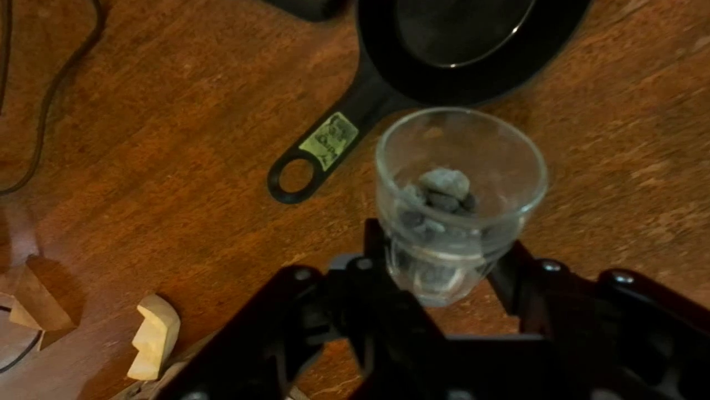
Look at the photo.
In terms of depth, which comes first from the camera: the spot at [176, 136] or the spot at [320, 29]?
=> The spot at [320, 29]
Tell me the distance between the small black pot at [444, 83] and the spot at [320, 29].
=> Around 6.7 centimetres
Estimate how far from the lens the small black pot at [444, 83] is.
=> Around 18.5 centimetres
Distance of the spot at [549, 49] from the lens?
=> Around 15.7 centimetres
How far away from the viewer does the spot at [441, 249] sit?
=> Around 12.9 centimetres
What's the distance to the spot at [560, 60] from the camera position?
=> Around 19.1 centimetres
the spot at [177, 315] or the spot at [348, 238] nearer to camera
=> The spot at [348, 238]
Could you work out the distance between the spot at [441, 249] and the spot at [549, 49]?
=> Around 9.2 centimetres
